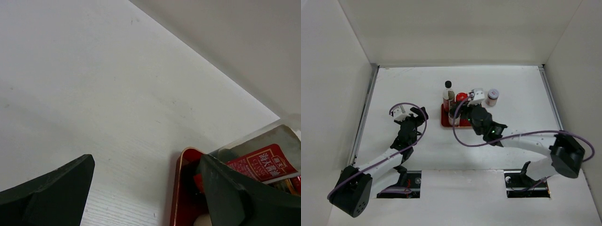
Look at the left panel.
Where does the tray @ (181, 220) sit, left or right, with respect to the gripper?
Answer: right
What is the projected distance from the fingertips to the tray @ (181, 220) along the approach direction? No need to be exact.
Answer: 15 mm
